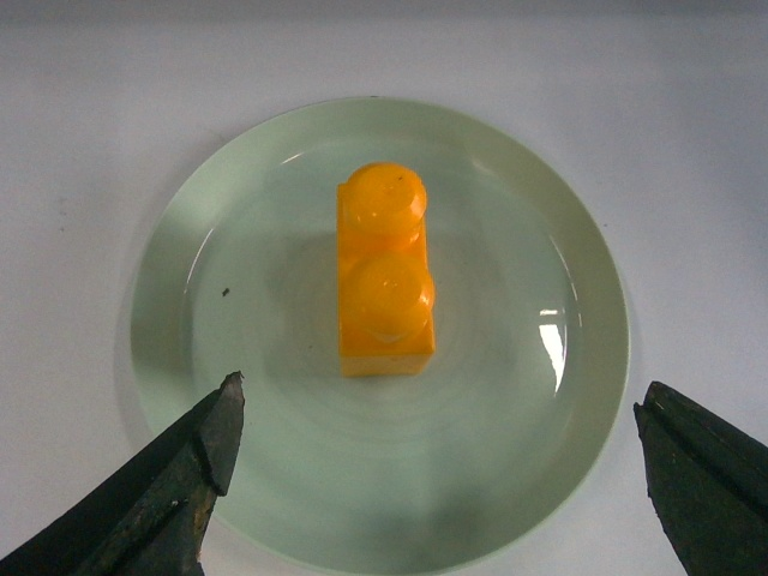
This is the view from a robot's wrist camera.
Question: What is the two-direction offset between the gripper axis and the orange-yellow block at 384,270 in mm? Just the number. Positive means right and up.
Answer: -11, +4

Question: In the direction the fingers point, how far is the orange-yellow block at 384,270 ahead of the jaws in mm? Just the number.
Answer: 54

